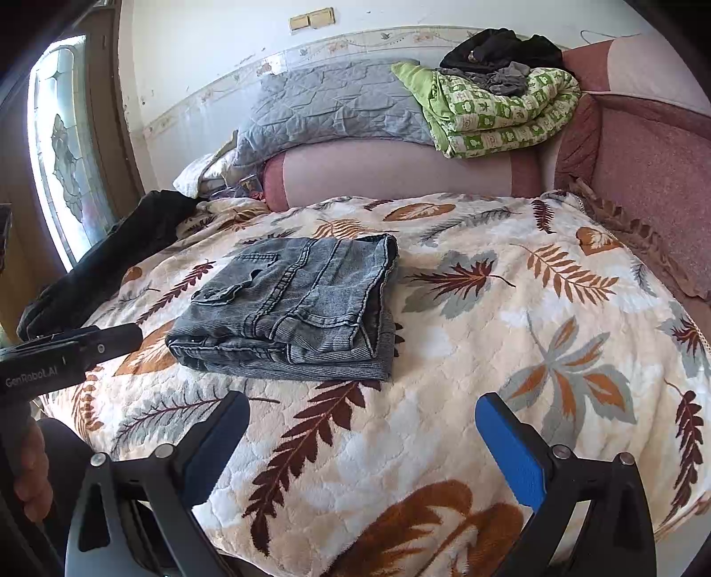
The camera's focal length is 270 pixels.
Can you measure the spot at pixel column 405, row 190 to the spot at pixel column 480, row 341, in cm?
Roughly 53.9 cm.
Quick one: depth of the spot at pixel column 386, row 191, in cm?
That's 65.7 cm.
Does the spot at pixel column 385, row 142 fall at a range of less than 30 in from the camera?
yes
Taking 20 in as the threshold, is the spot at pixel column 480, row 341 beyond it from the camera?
no
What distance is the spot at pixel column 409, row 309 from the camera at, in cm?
About 28.5 cm.
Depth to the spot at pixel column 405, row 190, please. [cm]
It's about 64.7 cm away.
